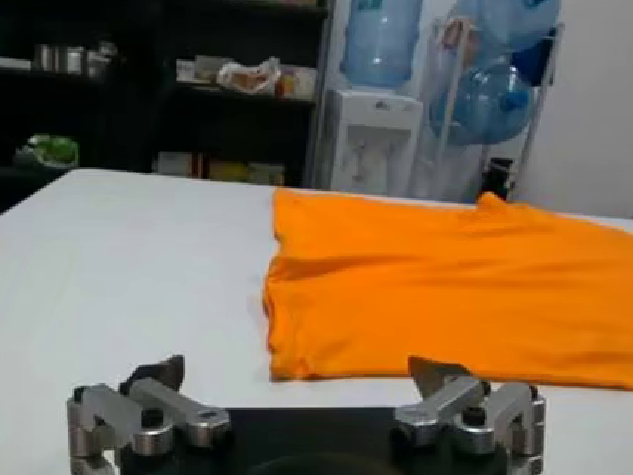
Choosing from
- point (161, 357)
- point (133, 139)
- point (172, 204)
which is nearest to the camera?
point (161, 357)

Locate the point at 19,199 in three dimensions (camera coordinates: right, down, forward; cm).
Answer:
(-67.7, -8.8, 104.9)

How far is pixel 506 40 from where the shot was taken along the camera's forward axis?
1716 mm

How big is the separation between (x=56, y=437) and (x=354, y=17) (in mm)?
1760

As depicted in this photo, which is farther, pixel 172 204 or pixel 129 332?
pixel 172 204

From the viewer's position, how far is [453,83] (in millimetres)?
1765

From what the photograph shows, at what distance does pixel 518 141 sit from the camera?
2240mm

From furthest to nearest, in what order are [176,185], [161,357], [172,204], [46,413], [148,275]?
[176,185]
[172,204]
[148,275]
[161,357]
[46,413]

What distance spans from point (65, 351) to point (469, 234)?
1.585 ft

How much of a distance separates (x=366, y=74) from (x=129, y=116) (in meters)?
0.869

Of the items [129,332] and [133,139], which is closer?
[129,332]

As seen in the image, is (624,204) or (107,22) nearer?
(107,22)

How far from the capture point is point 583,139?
229.6cm

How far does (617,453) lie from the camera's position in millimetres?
284

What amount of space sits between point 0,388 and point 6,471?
0.212 ft

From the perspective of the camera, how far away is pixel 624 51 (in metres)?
2.179

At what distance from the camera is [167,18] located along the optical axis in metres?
1.845

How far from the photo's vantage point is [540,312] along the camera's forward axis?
0.438 meters

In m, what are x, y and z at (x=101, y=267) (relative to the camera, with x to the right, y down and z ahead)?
(-0.191, 0.026, 0.414)

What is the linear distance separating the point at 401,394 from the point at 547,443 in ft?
0.275

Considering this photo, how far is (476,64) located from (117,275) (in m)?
1.725

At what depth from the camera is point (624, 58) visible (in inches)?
86.21

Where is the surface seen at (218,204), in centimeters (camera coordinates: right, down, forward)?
(-12.9, -4.2, 62.2)
